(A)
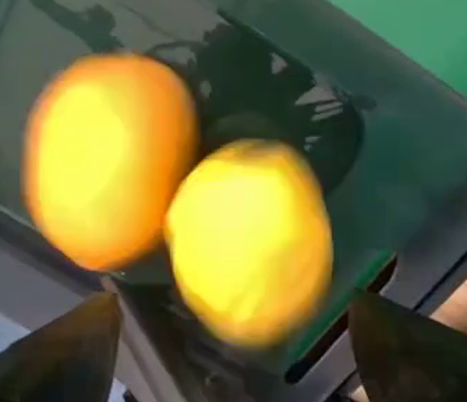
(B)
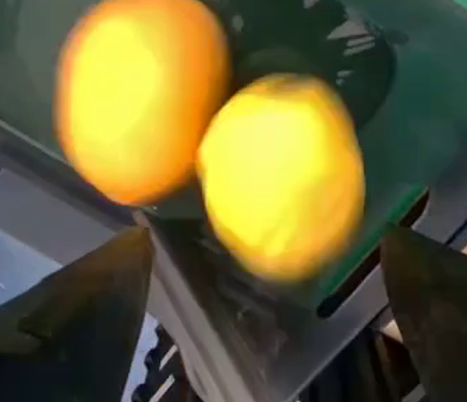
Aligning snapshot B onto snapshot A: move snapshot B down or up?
down
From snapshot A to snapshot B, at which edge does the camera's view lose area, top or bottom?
top
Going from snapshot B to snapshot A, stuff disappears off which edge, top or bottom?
bottom
